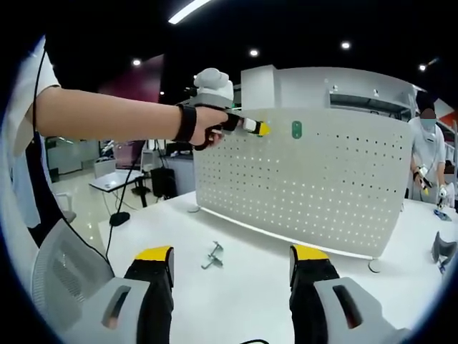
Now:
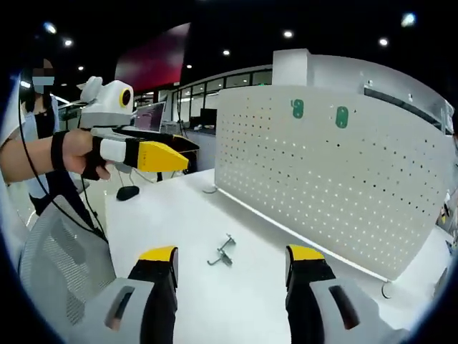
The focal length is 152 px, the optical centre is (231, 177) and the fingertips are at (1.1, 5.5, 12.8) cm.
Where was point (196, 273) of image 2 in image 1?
[191, 277]
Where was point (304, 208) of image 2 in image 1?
[285, 213]
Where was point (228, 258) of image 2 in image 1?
[219, 261]
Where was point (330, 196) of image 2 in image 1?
[307, 198]
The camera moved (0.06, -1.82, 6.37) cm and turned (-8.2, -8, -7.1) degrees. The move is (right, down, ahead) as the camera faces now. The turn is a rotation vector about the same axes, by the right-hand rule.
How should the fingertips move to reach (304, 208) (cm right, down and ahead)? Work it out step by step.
In image 1: (285, 213)
Lens distortion: too large to triangulate
Depth ≈ 33.5 cm
Right of the camera ≈ 17.9 cm
Down from the camera ≈ 7.5 cm
From the fingertips = (right, down, depth) - fingertips = (17.9, 7.5, 33.5) - (1.1, 5.5, 12.8) = (16.8, 2.0, 20.7) cm
Between the fingers? no
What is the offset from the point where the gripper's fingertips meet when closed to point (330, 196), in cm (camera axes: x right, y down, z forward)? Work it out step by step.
In image 1: (307, 198)
Lens distortion: too large to triangulate
Depth ≈ 27.8 cm
Right of the camera ≈ 21.8 cm
Down from the camera ≈ 4.1 cm
From the fingertips = (right, down, depth) - fingertips = (21.8, 4.1, 27.8) - (1.1, 5.5, 12.8) = (20.7, -1.4, 15.0) cm
Between the fingers? no
